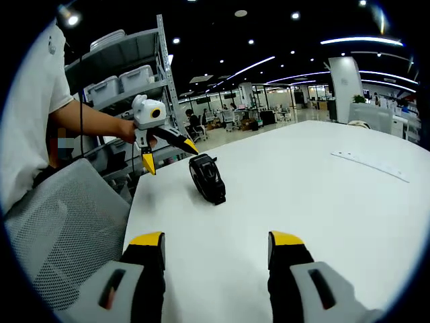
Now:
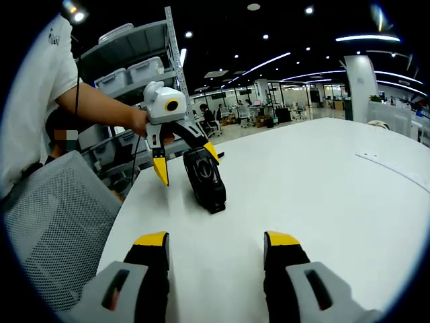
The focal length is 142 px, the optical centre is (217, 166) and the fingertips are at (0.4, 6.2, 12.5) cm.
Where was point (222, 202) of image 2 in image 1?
[223, 195]
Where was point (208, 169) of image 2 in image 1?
[212, 171]
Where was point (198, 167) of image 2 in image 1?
[204, 170]
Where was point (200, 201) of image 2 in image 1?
[206, 196]
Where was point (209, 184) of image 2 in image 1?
[213, 183]
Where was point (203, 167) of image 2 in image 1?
[208, 170]
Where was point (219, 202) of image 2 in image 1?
[221, 196]
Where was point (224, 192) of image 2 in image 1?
[224, 187]
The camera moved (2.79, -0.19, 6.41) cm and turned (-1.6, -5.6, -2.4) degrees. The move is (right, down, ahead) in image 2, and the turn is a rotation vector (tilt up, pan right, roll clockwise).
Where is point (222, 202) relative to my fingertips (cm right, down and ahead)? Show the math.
Match in image 1: (223, 195)
Lens distortion: small
Corrected for the turn = (223, 195) rotated by (1.6, 5.6, 2.4) degrees = (236, 192)
Disparity in x = 236 − 222 = 14 px
Pixels from centre = 236 − 217 = 19 px
Depth = (focal length × move right − pixels from centre × move ahead) / disparity = (142 × 2.79 − 19 × 6.41) / 14 = (396.18 − 121.79) / 14 = 274.39 / 14 = 19.6 cm
Right of the camera = (x − centre x) × depth / focal length = (222 − 217) × 19.6 / 142 = 0.7 cm
Down from the camera = (y − centre y) × depth / focal length = (202 − 166) × 19.6 / 142 = 5.0 cm
Offset = (right, down, depth) − fingertips = (0.7, 5.0, 19.6) − (0.4, 6.2, 12.5) = (0.3, -1.2, 7.1) cm
Between the fingers? no
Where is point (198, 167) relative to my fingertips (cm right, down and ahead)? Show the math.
Match in image 1: (204, 170)
Lens distortion: small
Corrected for the turn = (204, 170) rotated by (1.6, 5.6, 2.4) degrees = (218, 166)
Disparity in x = 218 − 198 = 20 px
Pixels from centre = 218 − 217 = 1 px
Depth = (focal length × move right − pixels from centre × move ahead) / disparity = (142 × 2.79 − 1 × 6.41) / 20 = (396.18 − 6.41) / 20 = 389.77 / 20 = 19.5 cm
Right of the camera = (x − centre x) × depth / focal length = (198 − 217) × 19.5 / 142 = -2.6 cm
Down from the camera = (y − centre y) × depth / focal length = (167 − 166) × 19.5 / 142 = 0.1 cm
Offset = (right, down, depth) − fingertips = (-2.6, 0.1, 19.5) − (0.4, 6.2, 12.5) = (-3.0, -6.1, 7.0) cm
Between the fingers? no
